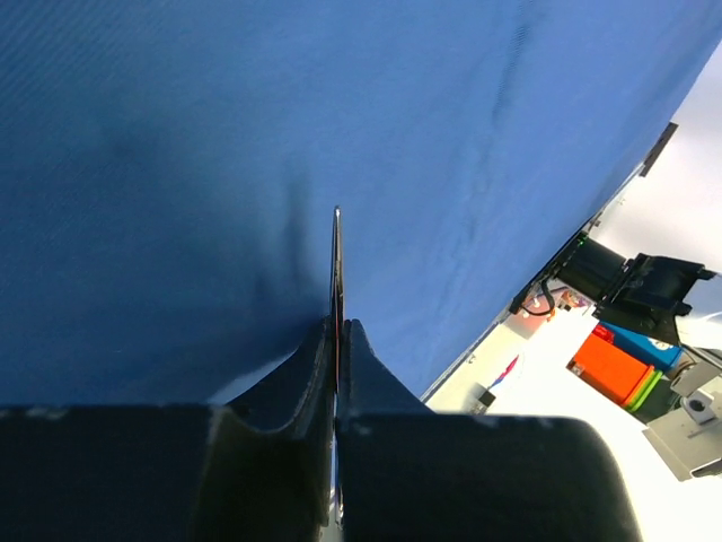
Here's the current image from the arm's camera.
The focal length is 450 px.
What distance is point (601, 116) from the camera at, in cm? A rough figure will do. Format: JSON -> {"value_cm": 28}
What distance is point (583, 344) from the camera at, in cm? A rough figure will do. Format: JSON -> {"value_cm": 268}
What distance is point (279, 324) from the camera at, in cm? A rough figure will do. Format: JSON -> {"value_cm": 13}
What distance is point (40, 398) from the camera at, in cm? A rough figure will do. Format: JSON -> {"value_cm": 8}
What distance is point (125, 331) from the camera at, in cm? A rough figure will do. Format: JSON -> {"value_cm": 9}
What distance is point (372, 297) from the camera at, in cm? A rough figure will do. Format: JSON -> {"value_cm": 17}
In the actual world, point (40, 398) is how far from point (583, 344), in cm? A rough figure will do. Format: JSON -> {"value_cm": 300}
Point (235, 314) is how far from the camera, in cm? A rough figure will do. Format: JSON -> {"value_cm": 11}
